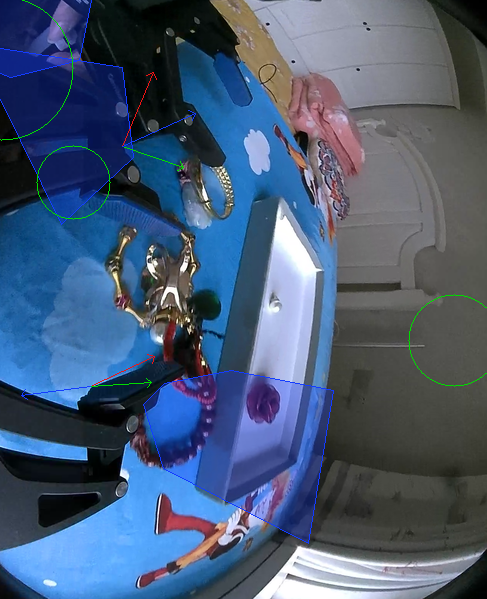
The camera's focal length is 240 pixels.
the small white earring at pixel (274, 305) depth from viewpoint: 26.5 cm
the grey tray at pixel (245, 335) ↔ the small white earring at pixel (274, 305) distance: 8.9 cm
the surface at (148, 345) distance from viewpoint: 13.6 cm
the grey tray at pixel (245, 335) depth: 18.5 cm
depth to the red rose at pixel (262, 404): 21.7 cm
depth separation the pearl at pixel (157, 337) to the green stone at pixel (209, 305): 4.5 cm
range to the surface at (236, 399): 16.9 cm
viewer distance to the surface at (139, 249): 13.1 cm
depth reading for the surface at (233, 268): 21.1 cm
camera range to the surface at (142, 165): 12.8 cm
